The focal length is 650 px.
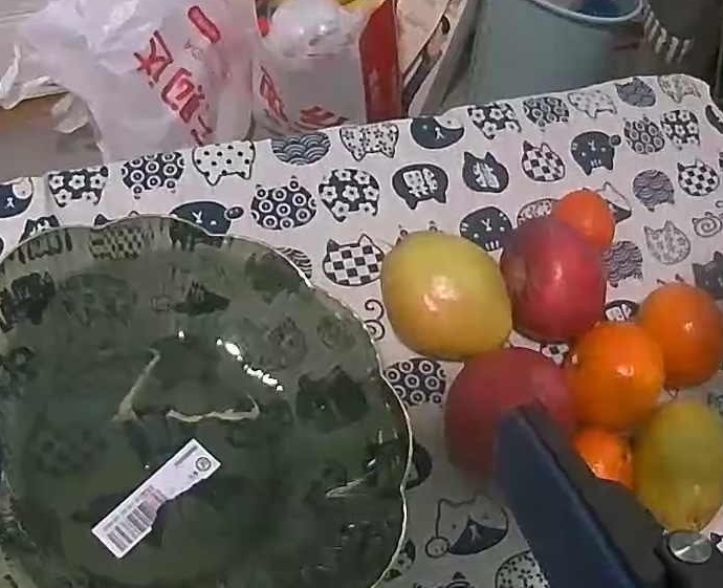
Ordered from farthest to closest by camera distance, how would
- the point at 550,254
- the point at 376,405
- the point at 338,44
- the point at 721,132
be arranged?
the point at 338,44
the point at 721,132
the point at 550,254
the point at 376,405

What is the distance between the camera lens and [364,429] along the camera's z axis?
1.115ft

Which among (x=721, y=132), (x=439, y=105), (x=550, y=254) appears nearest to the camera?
(x=550, y=254)

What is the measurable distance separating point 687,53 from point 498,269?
23.38 inches

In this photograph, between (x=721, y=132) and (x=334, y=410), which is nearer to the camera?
(x=334, y=410)

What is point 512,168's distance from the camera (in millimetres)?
458

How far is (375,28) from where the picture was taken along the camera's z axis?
0.73 meters

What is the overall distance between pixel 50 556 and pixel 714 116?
58.7 centimetres

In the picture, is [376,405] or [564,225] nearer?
[376,405]

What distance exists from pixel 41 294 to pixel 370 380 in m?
0.19

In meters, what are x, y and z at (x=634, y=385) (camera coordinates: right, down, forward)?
(0.156, 0.053, 0.340)

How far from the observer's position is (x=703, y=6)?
0.68m

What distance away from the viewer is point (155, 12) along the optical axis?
70.3 cm

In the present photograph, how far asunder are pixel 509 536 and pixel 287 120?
2.083 ft

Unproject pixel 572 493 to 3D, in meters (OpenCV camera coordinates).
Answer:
(0.034, 0.031, 0.094)

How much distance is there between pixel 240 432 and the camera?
0.34 m

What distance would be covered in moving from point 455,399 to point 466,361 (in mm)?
35

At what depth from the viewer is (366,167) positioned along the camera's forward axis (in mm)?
436

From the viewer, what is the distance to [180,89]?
0.75m

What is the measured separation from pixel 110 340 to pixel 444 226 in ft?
0.75

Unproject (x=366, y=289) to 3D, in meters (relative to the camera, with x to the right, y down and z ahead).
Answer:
(0.003, -0.003, 0.407)

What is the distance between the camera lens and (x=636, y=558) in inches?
3.11
